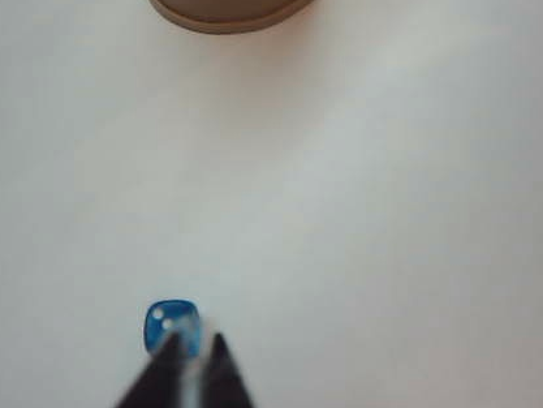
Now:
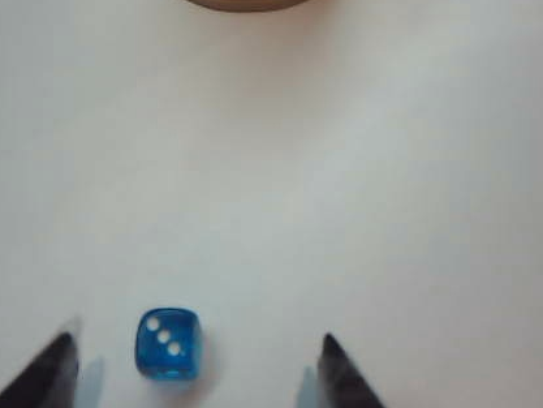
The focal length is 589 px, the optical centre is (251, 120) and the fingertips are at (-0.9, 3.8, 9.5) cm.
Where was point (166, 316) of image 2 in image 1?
[169, 306]
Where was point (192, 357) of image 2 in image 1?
[191, 340]
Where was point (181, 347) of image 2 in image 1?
[181, 332]
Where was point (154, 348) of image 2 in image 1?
[159, 334]
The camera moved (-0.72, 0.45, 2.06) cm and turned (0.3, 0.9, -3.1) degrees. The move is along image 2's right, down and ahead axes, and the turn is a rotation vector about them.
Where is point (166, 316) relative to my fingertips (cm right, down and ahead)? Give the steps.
Same point in image 1: (169, 306)
Lens distortion: small
Corrected for the turn = (169, 306) rotated by (-0.3, -0.9, 3.1) degrees = (149, 305)
Parallax in x = 149 - 166 = -17 px
Pixels from centre = 149 - 251 = -102 px
Depth = (focal length * move right - pixels from centre * move ahead) / parallax = (589 * (-0.72) - (-102) * 2.06) / (-17) = (-424.08 - (-210.12)) / (-17) = -213.96 / (-17) = 12.6 cm
Right of the camera = (x - centre x) * depth / focal length = (166 - 251) * 12.6 / 589 = -1.8 cm
Down from the camera = (y - centre y) * depth / focal length = (316 - 120) * 12.6 / 589 = 4.2 cm
From the fingertips = (right, down, depth) - fingertips = (-1.8, 4.2, 12.6) - (-0.9, 3.8, 9.5) = (-0.9, 0.4, 3.1) cm
Would the fingertips close on that exact spot? no
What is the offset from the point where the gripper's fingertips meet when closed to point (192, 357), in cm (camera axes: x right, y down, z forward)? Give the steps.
Same point in image 1: (191, 340)
Lens distortion: small
Corrected for the turn = (191, 340) rotated by (-0.3, -0.9, 3.1) degrees = (170, 340)
Parallax in x = 170 - 192 = -22 px
Pixels from centre = 170 - 251 = -81 px
Depth = (focal length * move right - pixels from centre * move ahead) / parallax = (589 * (-0.72) - (-81) * 2.06) / (-22) = (-424.08 - (-166.86)) / (-22) = -257.22 / (-22) = 11.7 cm
Right of the camera = (x - centre x) * depth / focal length = (192 - 251) * 11.7 / 589 = -1.2 cm
Down from the camera = (y - centre y) * depth / focal length = (357 - 120) * 11.7 / 589 = 4.7 cm
From the fingertips = (right, down, depth) - fingertips = (-1.2, 4.7, 11.7) - (-0.9, 3.8, 9.5) = (-0.3, 0.9, 2.2) cm
Would the fingertips close on that exact spot? no
